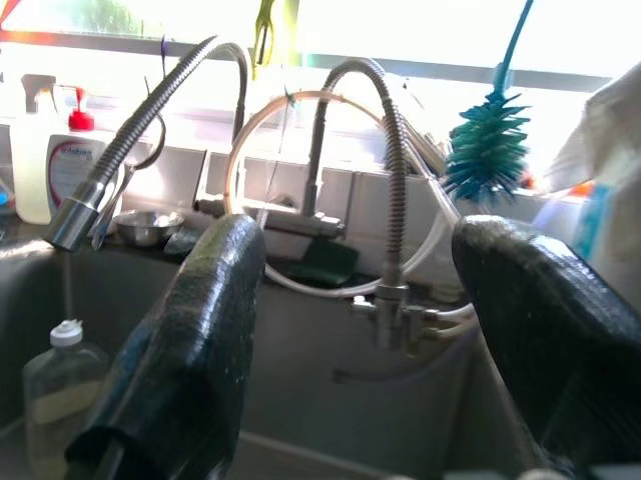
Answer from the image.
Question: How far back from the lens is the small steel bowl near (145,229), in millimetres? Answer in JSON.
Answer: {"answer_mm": 501}

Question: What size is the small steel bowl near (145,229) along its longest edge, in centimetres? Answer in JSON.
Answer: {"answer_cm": 8.2}

